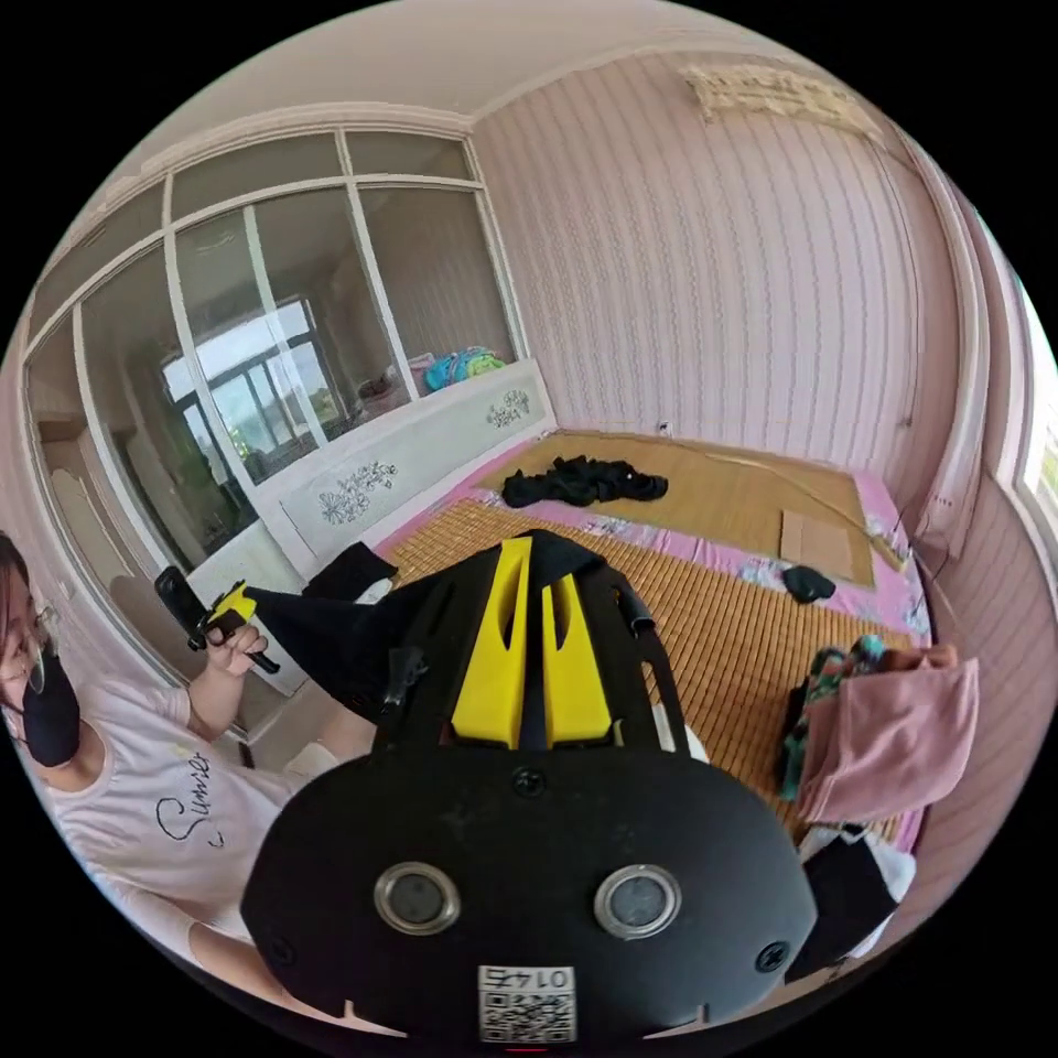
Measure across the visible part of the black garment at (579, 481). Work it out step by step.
True size ≈ 67.6 cm
Opposite edges: (504, 482), (665, 480)
Size in the image = √((665 - 504)² + (482 - 480)²) = 161 px
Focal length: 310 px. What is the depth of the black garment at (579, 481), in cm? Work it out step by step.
Distance from the camera = focal length · true size / size in the image = 310 · 67.6 / 161 = 130.2 cm
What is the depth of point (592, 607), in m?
0.086
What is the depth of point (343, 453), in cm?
107.7
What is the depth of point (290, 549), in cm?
98.1
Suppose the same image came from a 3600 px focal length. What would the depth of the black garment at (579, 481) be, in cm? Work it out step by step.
Distance from the camera = focal length · true size / size in the image = 3600 · 67.6 / 161 = 1511.6 cm
